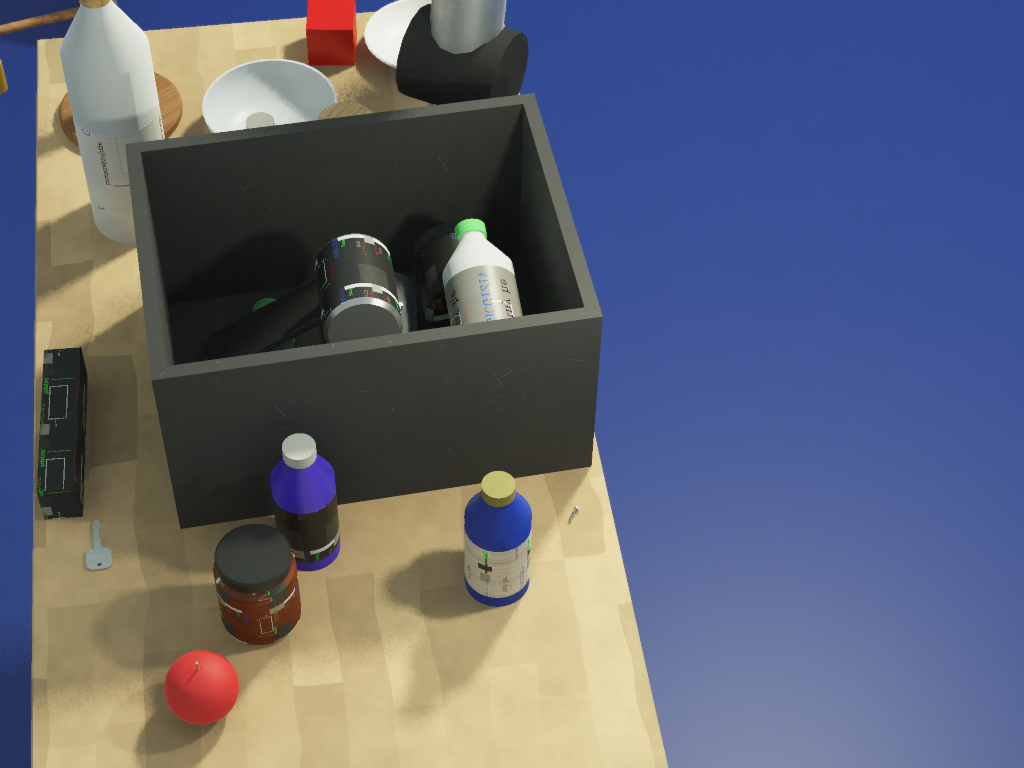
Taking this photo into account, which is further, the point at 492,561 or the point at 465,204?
the point at 465,204

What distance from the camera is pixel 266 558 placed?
1742mm

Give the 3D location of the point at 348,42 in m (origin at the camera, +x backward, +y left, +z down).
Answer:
(-2.278, 0.188, -0.392)

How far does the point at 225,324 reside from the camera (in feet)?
6.70

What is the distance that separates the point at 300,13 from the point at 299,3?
3.0cm

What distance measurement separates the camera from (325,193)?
78.04 inches

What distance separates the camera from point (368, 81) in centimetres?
228.8

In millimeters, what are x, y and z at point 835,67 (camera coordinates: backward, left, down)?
(-3716, -606, -593)

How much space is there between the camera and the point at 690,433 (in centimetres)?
315.1

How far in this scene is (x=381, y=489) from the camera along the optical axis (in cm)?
189.6

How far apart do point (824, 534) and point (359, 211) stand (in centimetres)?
126.5

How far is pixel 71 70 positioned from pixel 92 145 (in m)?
0.10

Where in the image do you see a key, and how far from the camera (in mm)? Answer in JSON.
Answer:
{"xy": [98, 553], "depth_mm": 1857}

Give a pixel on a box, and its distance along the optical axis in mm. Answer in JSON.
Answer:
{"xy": [62, 434], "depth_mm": 1894}

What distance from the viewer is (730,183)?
3514 mm

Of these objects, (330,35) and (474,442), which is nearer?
(474,442)

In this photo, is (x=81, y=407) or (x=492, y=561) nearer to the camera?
(x=492, y=561)

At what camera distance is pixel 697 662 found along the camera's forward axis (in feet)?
9.45

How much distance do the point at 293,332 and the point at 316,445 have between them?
15.3 centimetres
